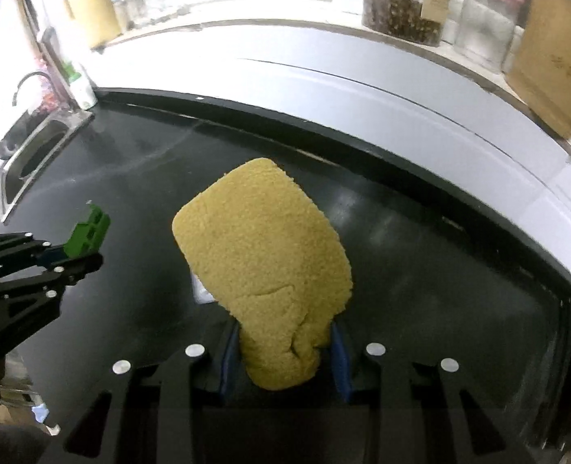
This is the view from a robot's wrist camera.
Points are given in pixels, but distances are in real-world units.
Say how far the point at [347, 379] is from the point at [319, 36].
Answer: Approximately 27.0 cm
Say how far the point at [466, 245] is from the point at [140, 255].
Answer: Approximately 38.6 cm
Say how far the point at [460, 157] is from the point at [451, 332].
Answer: Approximately 18.0 cm
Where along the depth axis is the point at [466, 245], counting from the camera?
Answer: Approximately 24.3 cm
